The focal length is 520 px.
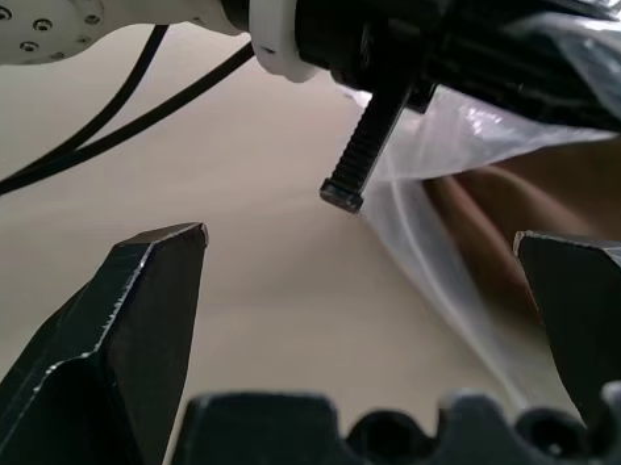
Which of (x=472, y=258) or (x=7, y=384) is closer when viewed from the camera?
(x=7, y=384)

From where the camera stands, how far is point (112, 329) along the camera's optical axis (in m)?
0.064

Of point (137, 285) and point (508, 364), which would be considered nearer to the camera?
point (137, 285)

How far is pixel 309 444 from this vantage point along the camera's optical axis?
0.049 metres

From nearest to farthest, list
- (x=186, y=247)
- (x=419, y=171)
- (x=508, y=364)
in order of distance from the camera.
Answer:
1. (x=186, y=247)
2. (x=508, y=364)
3. (x=419, y=171)

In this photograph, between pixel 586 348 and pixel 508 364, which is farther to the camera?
pixel 508 364

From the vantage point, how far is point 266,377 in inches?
8.37

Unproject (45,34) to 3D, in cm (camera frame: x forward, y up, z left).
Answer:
(18.5, 7.1, 9.4)

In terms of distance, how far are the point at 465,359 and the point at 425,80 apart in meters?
0.124

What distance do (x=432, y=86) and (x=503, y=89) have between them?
2.2 cm

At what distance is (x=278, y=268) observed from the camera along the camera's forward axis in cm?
26.9

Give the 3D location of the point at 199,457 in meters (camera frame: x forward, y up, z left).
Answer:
(0.048, -0.020, 0.010)

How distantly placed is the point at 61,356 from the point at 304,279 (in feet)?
0.667

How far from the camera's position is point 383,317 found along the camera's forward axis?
9.51 inches

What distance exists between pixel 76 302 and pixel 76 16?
0.491 feet

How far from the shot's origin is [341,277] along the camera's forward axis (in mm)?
263

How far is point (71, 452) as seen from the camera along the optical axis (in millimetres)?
62

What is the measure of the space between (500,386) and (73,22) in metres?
0.214

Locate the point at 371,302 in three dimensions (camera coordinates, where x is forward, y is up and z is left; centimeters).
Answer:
(24.9, -3.4, -2.9)

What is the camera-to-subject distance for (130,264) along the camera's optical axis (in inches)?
2.95

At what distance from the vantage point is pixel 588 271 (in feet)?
0.260

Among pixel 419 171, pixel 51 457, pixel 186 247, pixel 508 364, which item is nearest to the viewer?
pixel 51 457

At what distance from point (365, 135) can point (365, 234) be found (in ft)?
0.496
